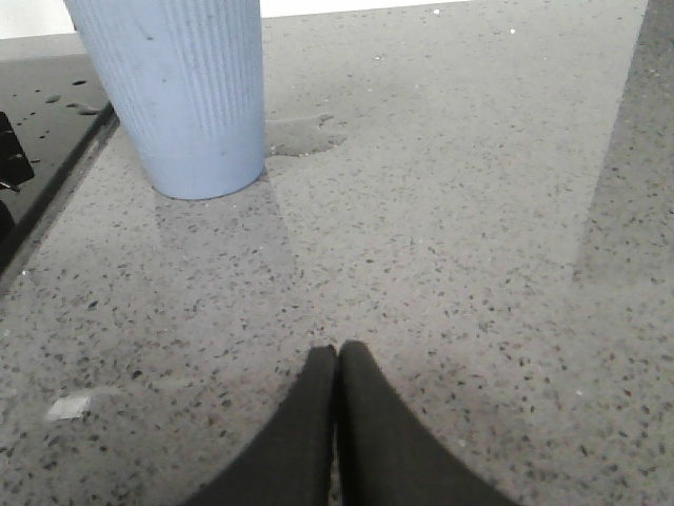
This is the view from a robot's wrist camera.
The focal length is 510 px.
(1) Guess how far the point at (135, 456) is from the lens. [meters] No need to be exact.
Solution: I'd estimate 0.14 meters.
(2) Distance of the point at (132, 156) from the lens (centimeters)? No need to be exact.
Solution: About 28 centimeters.
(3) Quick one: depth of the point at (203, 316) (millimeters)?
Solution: The camera is 179 millimeters from the point at (203, 316).
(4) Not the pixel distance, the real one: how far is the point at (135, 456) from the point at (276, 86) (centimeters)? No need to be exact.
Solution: Estimated: 27 centimeters.
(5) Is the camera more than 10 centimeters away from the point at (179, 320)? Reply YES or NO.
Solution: YES
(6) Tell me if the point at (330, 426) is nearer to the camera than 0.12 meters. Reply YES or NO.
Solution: YES
